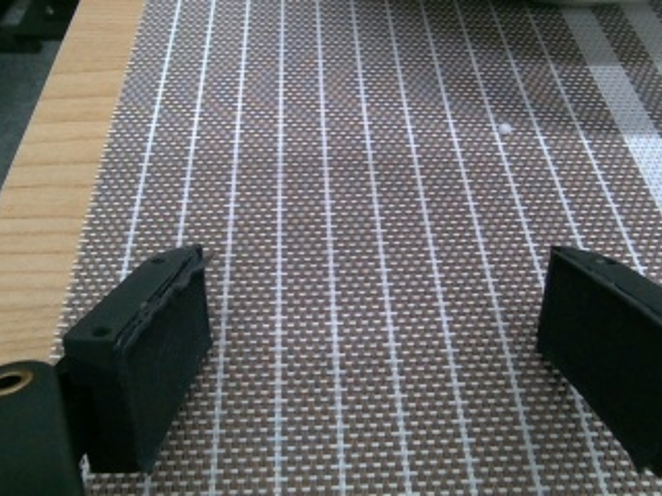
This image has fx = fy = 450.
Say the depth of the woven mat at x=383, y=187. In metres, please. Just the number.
0.123

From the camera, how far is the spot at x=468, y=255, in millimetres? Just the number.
113

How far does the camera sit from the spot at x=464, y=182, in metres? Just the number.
0.124

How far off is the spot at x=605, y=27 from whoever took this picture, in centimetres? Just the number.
15.7

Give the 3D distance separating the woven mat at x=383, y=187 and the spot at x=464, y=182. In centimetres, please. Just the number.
2.2

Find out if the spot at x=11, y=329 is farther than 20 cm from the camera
no

